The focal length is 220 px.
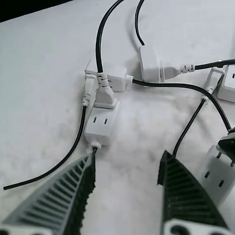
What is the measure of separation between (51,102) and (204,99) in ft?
0.52

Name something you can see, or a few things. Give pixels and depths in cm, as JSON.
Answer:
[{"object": "two-slot outlet socket", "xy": [100, 122], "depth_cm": 21.2}]

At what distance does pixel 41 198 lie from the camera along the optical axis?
9.2 centimetres

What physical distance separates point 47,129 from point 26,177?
51mm

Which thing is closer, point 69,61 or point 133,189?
point 133,189

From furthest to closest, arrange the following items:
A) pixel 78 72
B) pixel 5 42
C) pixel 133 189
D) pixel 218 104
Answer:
pixel 5 42
pixel 78 72
pixel 218 104
pixel 133 189

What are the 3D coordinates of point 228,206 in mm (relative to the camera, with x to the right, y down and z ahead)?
(88, 70, 183)

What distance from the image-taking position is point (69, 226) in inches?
3.22

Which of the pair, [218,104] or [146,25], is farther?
[146,25]

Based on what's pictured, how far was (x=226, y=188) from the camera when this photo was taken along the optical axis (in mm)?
178

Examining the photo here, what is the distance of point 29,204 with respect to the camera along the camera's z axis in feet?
0.29

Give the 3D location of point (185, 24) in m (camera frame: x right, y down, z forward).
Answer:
(0.082, -0.114, 0.277)

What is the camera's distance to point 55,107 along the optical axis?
0.786 ft

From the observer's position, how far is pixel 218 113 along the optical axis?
22.2cm

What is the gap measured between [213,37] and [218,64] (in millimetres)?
56

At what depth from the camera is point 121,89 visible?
0.787 feet

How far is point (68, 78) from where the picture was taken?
25.7cm

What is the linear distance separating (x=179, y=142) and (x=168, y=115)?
1.18 inches
